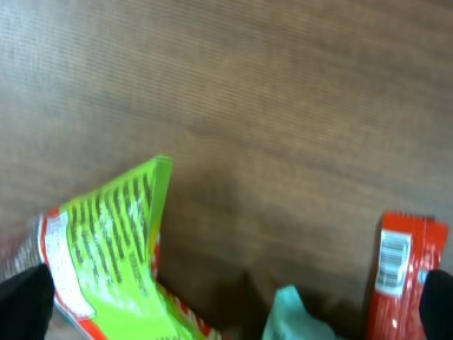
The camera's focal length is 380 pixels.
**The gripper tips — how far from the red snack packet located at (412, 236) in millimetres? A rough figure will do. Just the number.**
145

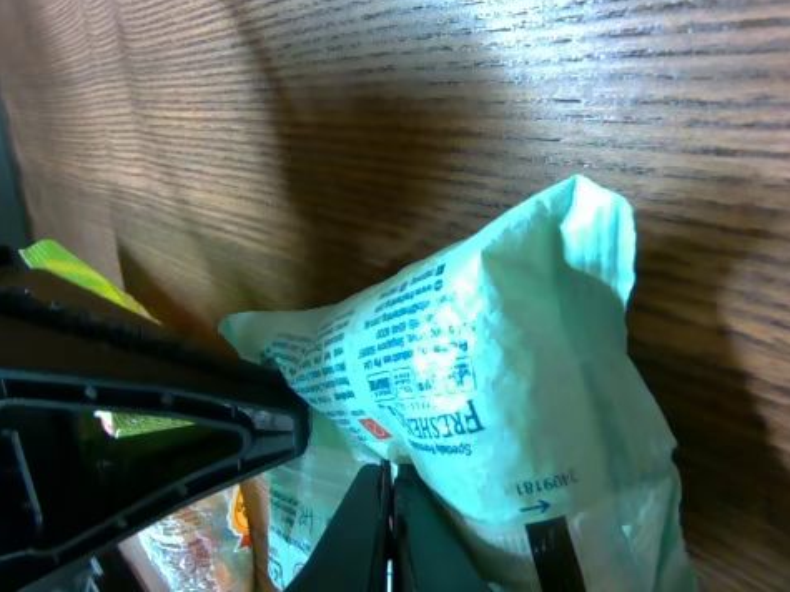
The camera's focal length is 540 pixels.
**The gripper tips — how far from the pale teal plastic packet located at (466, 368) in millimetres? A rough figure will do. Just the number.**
38

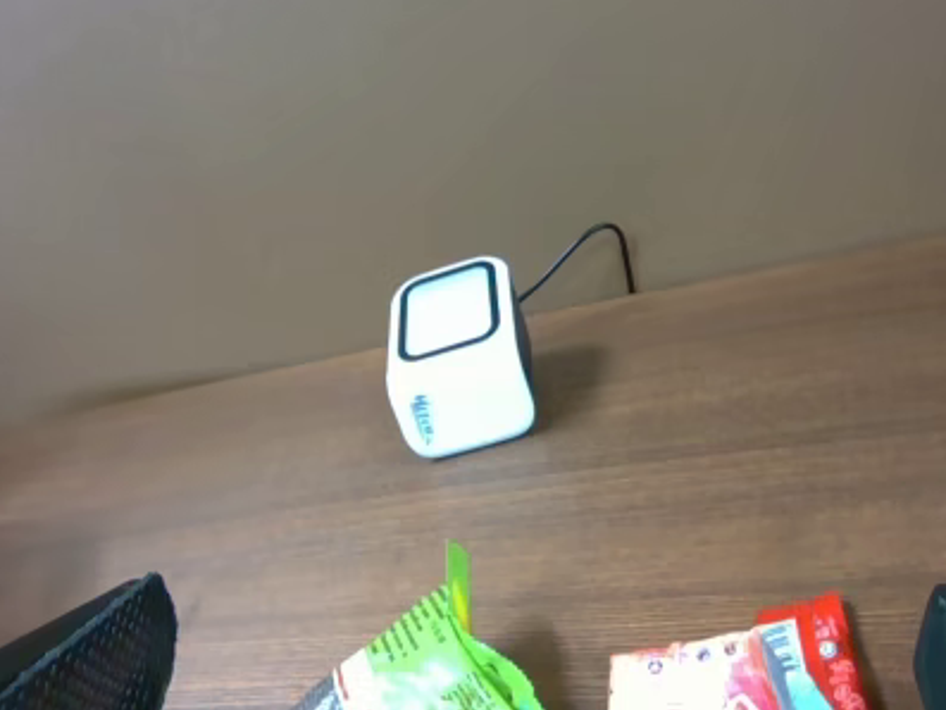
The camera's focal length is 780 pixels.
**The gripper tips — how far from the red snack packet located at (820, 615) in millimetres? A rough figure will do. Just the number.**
240

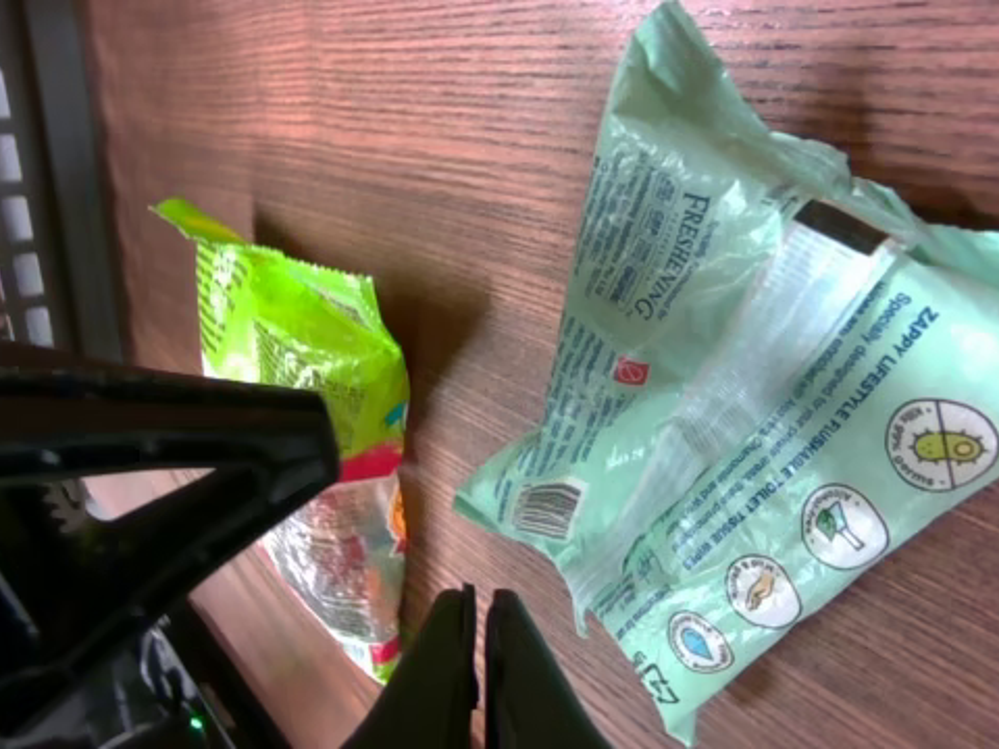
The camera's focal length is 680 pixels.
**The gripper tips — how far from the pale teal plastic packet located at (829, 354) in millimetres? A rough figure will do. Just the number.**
60

